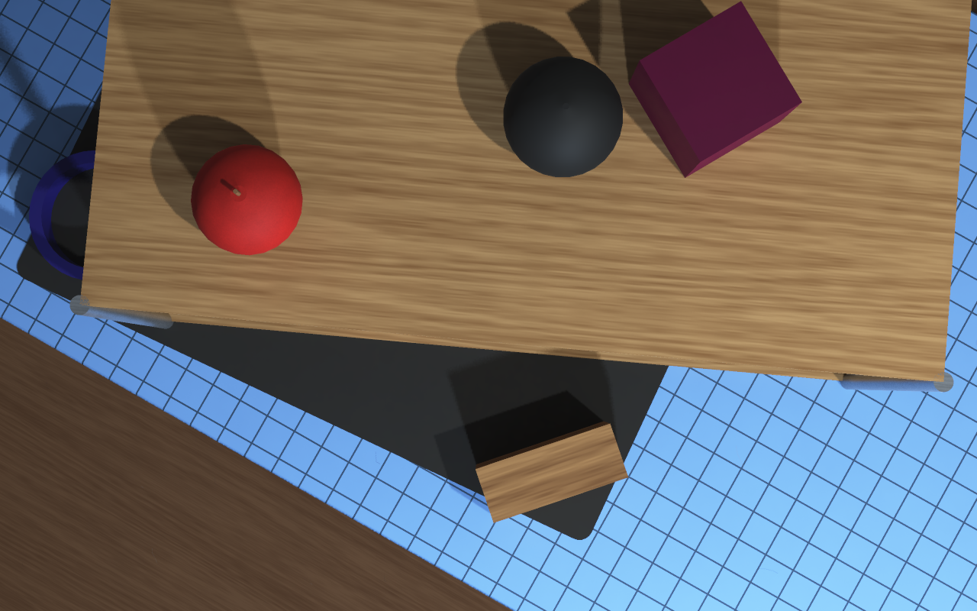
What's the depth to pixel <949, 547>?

Pixel <949, 547> is at a depth of 108.4 cm.

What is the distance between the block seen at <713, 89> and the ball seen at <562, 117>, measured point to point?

The ball seen at <562, 117> lies at a distance from the block seen at <713, 89> of about 8.2 cm.

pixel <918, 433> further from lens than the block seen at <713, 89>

yes

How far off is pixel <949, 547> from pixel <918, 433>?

Measured point to point, pixel <918, 433> and pixel <949, 547> are 8.5 cm apart.

